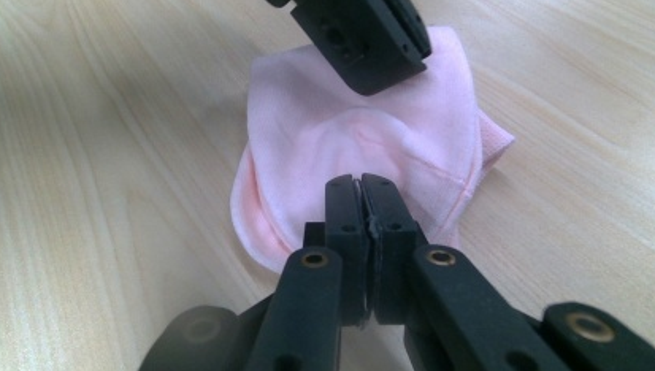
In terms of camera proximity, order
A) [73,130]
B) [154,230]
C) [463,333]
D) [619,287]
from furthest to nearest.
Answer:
1. [73,130]
2. [154,230]
3. [619,287]
4. [463,333]

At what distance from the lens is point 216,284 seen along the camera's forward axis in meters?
0.113

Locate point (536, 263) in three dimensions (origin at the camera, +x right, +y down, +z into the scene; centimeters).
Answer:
(6.7, 2.5, 11.0)

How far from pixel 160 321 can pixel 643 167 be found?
177 mm

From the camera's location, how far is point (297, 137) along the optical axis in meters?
0.126

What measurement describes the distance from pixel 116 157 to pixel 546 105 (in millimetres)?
183

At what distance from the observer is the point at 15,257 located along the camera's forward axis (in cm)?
12.4

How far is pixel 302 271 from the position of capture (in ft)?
0.193

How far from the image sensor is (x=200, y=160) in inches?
5.52

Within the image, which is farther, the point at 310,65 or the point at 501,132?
the point at 310,65

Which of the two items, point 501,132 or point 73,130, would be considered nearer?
point 501,132

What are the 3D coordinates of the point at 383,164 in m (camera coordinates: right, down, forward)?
(0.017, -0.006, 0.104)

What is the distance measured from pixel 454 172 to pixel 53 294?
13.5 cm

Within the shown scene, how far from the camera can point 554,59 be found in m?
0.158

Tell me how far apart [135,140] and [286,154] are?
75mm

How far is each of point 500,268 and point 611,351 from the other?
0.065 m

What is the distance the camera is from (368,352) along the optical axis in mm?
100

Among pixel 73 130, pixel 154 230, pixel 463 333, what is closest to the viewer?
pixel 463 333

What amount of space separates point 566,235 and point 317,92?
100 millimetres

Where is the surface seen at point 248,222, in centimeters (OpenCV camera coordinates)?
(-2.5, 1.2, 11.1)

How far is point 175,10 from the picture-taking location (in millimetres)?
199

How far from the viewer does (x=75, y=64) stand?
179 mm
